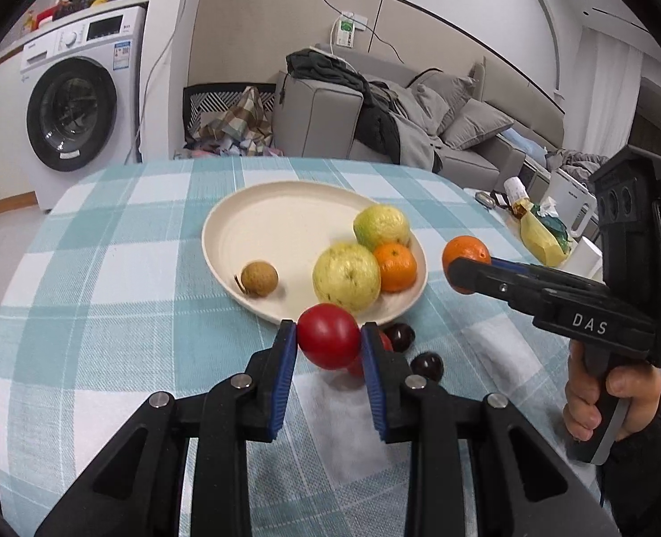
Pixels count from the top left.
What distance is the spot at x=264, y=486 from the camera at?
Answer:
About 4.3 in
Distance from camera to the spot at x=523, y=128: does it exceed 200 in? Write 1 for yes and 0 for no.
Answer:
0
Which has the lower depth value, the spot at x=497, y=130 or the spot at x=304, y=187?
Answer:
The spot at x=304, y=187
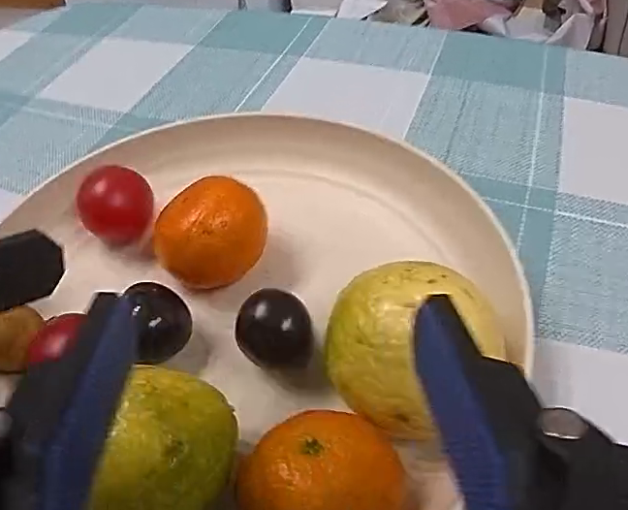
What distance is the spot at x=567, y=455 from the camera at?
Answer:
About 2.9 in
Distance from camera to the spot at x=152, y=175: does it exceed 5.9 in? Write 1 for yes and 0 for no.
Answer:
1
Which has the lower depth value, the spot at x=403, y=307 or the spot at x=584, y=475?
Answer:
The spot at x=584, y=475
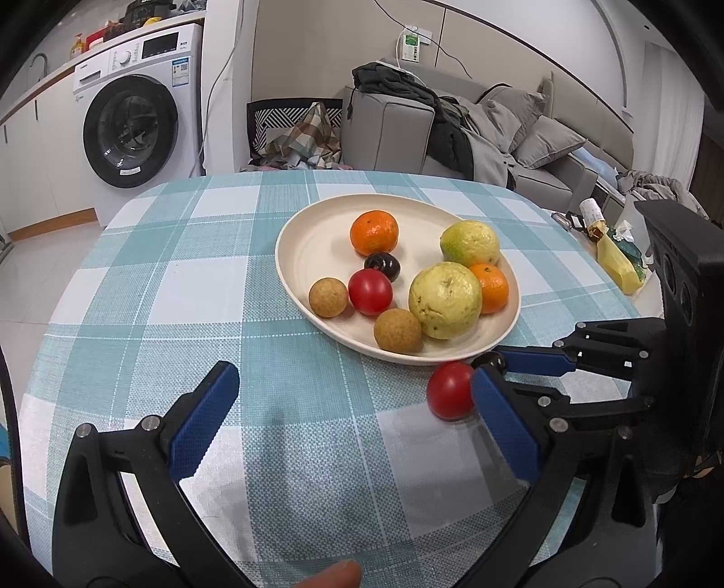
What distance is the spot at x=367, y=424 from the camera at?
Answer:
About 5.4 in
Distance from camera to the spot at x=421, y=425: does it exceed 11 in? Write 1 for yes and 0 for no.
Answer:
0
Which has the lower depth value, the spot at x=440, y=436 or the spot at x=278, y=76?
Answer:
The spot at x=440, y=436
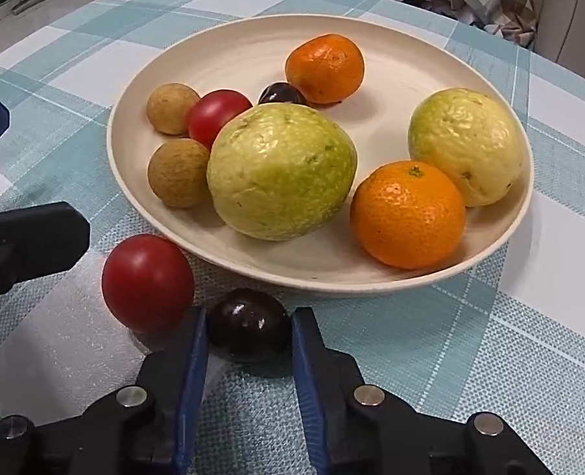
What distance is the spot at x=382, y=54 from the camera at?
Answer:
About 9.0 in
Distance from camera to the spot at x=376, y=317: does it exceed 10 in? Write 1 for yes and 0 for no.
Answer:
0
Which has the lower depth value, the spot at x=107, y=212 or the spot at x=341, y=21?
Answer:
The spot at x=107, y=212
